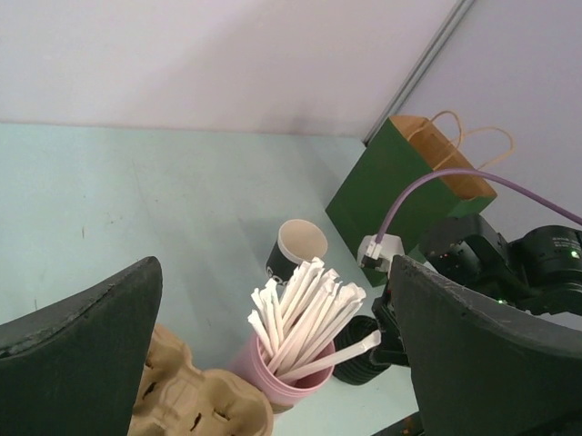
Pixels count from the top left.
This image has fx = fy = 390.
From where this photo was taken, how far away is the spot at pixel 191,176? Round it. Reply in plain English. Looks like 80 centimetres.
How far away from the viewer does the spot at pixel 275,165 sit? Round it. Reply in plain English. Its depth is about 93 centimetres.
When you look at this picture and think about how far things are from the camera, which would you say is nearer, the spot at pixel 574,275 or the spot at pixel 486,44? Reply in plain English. The closer one is the spot at pixel 574,275.
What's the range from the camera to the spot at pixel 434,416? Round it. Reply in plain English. Around 11 centimetres.
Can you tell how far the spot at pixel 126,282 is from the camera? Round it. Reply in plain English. Somewhere near 12 centimetres.
